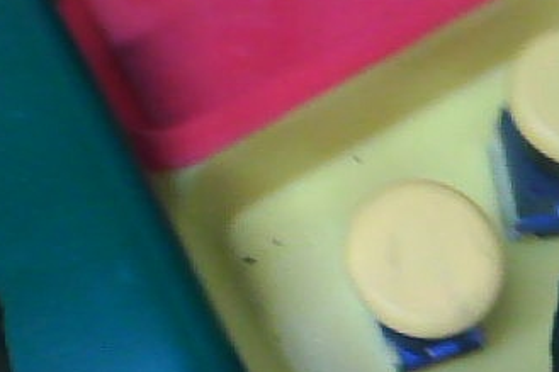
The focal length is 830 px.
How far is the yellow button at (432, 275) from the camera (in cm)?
19.7
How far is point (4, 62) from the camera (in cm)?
24.7
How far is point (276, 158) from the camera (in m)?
0.284
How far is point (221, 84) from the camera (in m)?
0.313
